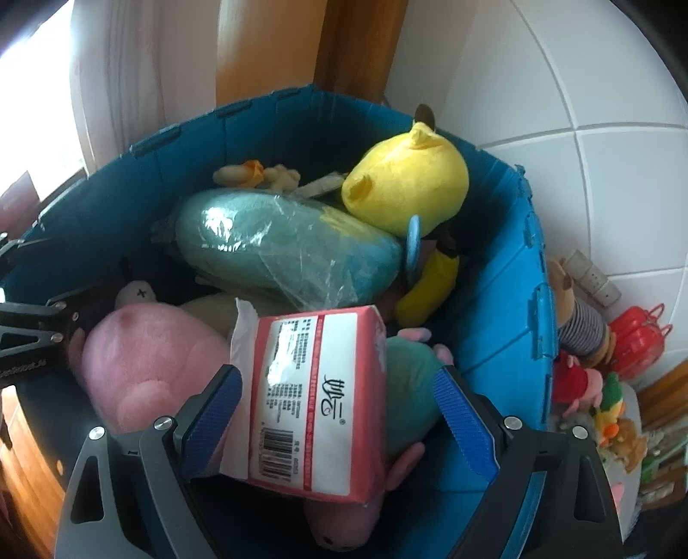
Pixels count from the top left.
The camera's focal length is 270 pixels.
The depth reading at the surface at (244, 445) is 12.3 centimeters.
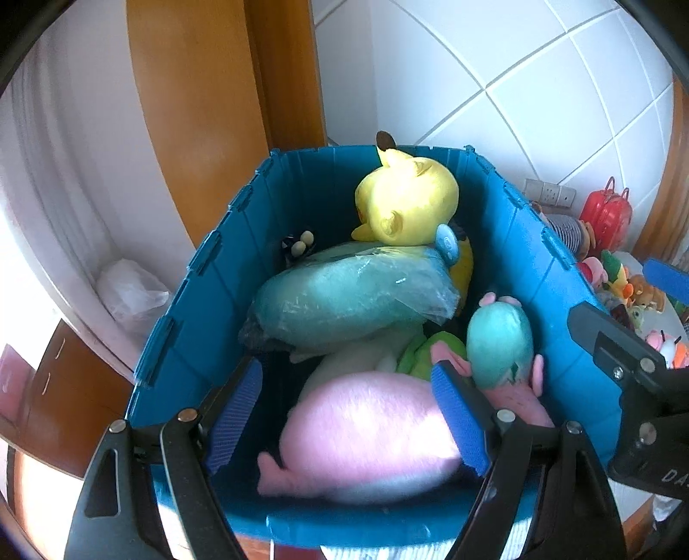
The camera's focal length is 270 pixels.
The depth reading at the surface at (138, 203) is 71.9 centimeters.
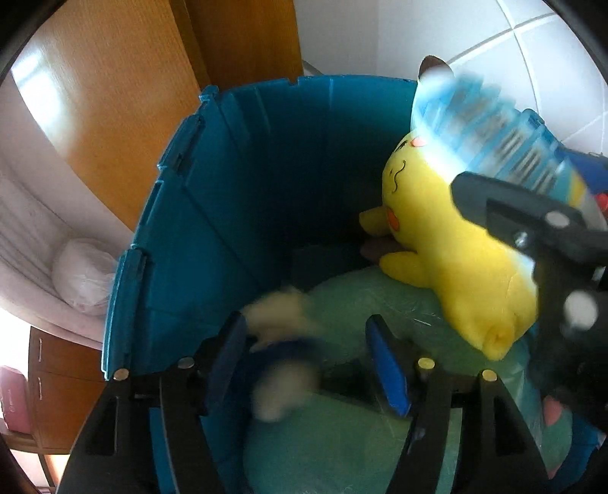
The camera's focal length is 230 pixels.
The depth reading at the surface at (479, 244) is 11.0 centimeters.
